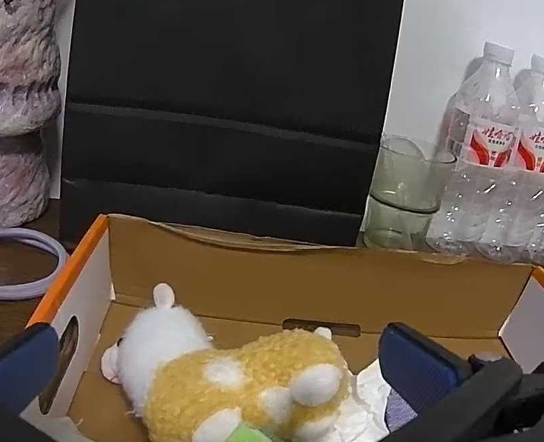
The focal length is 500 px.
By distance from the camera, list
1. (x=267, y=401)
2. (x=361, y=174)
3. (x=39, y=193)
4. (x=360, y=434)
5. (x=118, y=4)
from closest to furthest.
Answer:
1. (x=267, y=401)
2. (x=360, y=434)
3. (x=118, y=4)
4. (x=361, y=174)
5. (x=39, y=193)

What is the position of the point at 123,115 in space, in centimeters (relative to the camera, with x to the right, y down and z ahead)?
(-11.5, -8.2, 37.5)

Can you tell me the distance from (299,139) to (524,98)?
0.271 meters

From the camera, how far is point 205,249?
336mm

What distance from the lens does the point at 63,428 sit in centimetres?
18.9

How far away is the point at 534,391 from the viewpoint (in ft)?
0.281

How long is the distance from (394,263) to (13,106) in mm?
323

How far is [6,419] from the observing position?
0.068 meters

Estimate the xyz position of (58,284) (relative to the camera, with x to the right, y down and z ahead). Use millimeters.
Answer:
(-109, 34, 242)

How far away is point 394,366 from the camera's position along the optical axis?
133mm

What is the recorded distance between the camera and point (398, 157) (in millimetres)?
491

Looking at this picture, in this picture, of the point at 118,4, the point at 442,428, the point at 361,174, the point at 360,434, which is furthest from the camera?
the point at 361,174

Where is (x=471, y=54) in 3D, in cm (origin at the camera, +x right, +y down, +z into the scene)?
(21.4, -17.2, 48.2)

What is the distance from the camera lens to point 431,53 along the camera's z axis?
482 millimetres

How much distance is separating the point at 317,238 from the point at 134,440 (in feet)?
0.769

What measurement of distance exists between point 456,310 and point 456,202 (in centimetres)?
16.8

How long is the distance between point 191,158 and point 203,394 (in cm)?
22.4

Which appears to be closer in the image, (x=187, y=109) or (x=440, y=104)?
(x=187, y=109)

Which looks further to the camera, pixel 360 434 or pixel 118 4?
pixel 118 4

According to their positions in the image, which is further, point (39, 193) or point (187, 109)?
point (39, 193)

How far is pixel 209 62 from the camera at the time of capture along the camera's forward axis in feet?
1.206

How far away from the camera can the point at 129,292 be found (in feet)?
1.146

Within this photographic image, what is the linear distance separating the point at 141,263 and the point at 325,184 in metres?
0.161
